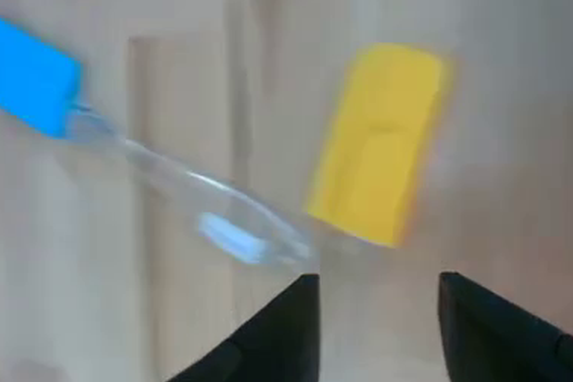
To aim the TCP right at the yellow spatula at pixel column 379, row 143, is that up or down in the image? up
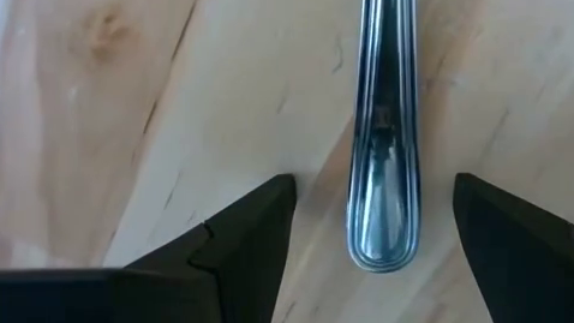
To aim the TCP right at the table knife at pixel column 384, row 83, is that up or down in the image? up
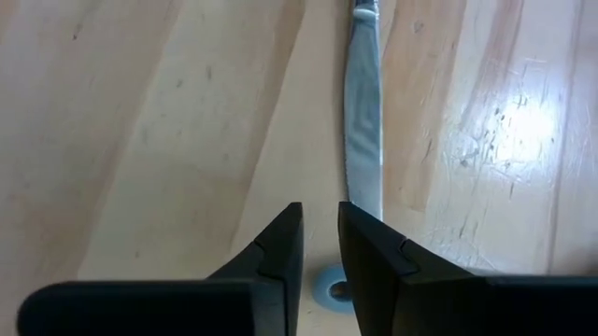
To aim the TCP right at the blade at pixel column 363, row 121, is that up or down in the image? up
